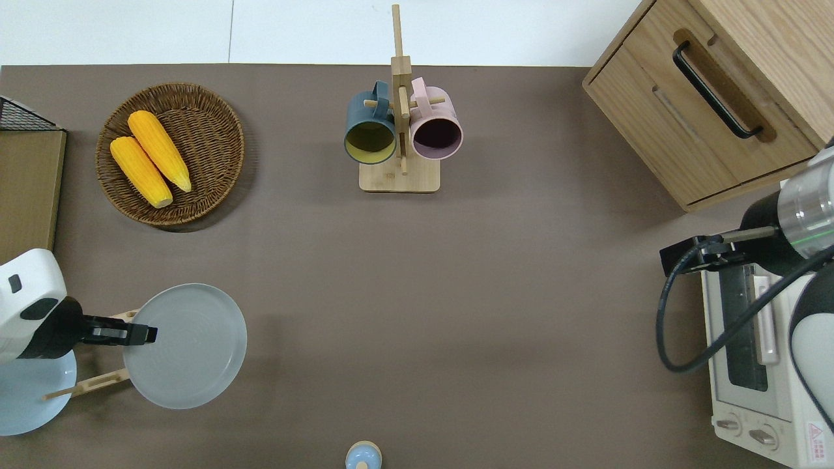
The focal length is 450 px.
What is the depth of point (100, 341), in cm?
56.4
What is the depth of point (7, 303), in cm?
44.7
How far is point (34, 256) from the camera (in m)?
0.469
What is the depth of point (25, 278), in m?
0.458
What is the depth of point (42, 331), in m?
0.485
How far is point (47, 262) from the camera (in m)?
0.470
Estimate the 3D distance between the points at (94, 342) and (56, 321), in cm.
6.8
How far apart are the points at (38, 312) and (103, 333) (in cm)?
9.4
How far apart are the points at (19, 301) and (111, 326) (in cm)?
12.5
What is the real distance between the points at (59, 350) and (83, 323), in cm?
3.5
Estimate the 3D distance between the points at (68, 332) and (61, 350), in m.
0.022
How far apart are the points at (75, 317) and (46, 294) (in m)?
0.079
